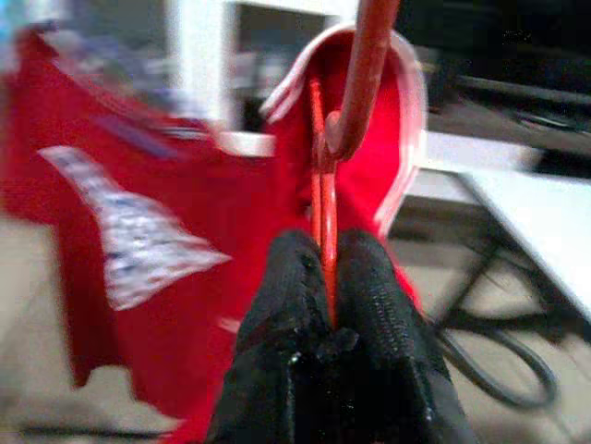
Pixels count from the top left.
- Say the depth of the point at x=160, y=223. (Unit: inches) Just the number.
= 15.8
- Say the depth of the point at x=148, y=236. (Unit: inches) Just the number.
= 16.4
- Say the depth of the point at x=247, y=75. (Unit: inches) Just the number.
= 39.9
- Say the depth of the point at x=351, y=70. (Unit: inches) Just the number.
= 2.4
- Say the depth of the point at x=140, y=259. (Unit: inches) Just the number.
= 17.1
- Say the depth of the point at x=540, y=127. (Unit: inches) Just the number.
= 41.6
